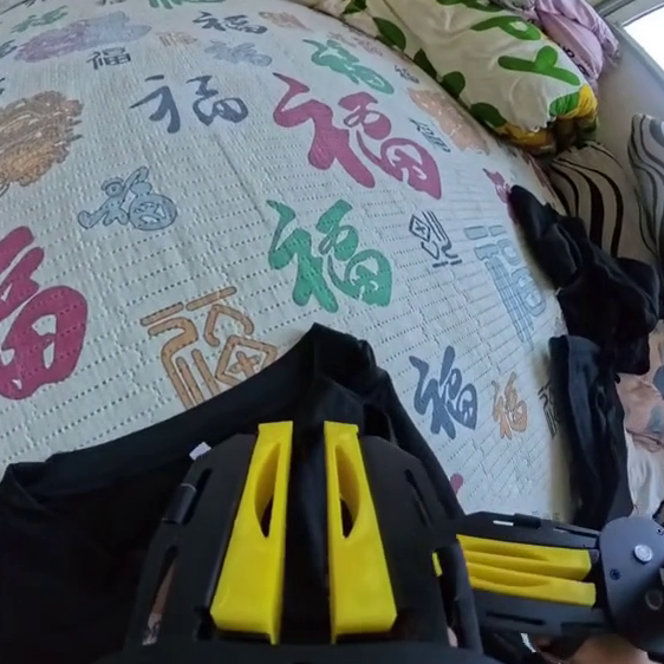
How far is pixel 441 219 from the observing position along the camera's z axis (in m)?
0.398

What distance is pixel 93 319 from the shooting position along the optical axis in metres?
0.192

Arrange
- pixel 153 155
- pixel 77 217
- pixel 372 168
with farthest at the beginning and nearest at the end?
pixel 372 168
pixel 153 155
pixel 77 217

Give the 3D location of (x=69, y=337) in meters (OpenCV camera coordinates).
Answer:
(-0.172, -0.007, 0.180)

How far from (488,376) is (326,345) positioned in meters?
0.201

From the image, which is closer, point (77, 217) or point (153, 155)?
point (77, 217)

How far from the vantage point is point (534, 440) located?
0.353 m

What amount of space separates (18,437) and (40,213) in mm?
176

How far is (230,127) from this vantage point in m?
0.312

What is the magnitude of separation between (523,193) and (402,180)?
0.319m

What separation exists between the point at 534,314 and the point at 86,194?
1.778 feet

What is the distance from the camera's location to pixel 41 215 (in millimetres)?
199

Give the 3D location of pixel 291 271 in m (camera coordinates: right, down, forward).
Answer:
(-0.032, -0.049, 0.269)

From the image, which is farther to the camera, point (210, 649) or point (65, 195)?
point (65, 195)

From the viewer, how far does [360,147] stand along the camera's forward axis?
38.5 centimetres

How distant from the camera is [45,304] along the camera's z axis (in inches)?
7.09

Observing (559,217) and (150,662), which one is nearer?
(150,662)

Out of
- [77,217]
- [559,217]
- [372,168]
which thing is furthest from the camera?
[559,217]

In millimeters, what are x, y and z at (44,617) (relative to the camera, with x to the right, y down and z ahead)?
(-175, 156, 98)

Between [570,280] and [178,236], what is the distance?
57.9cm

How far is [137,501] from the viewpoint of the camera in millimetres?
155

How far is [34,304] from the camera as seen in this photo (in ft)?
0.580

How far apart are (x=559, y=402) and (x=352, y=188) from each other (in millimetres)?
391
